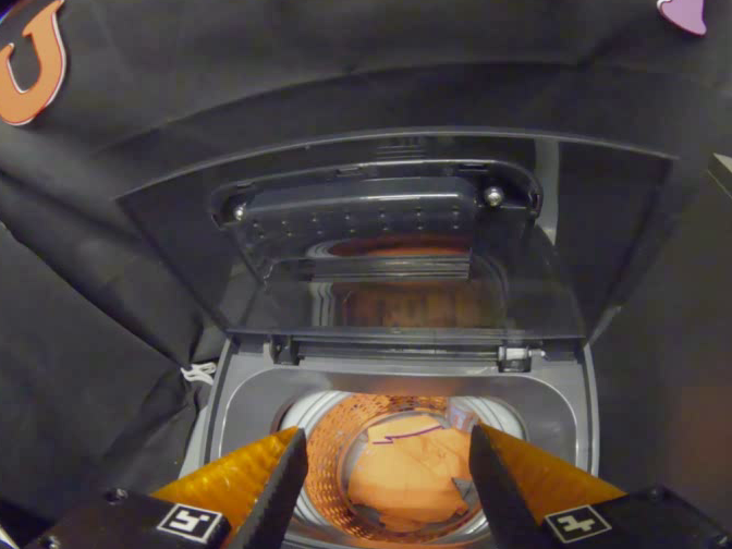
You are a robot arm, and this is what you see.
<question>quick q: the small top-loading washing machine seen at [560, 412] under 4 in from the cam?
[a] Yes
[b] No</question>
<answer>[b] No</answer>
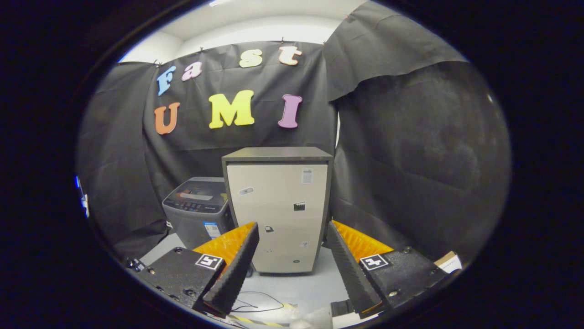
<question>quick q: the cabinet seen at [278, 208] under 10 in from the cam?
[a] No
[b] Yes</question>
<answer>[a] No</answer>
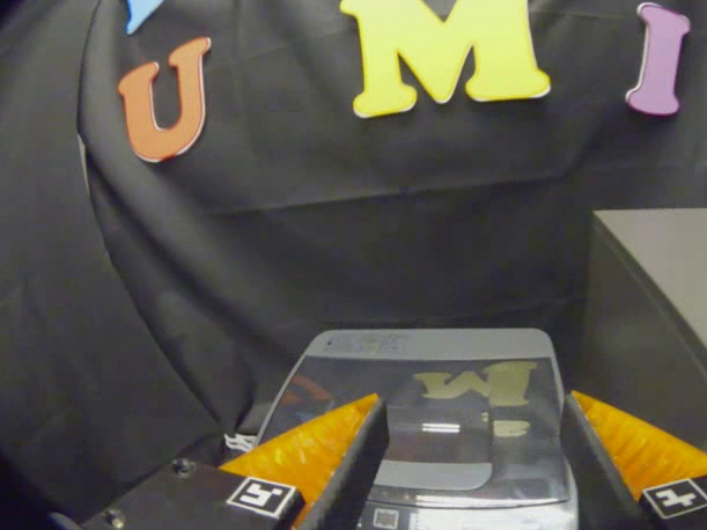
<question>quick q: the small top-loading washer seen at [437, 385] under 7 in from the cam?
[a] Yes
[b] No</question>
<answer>[b] No</answer>
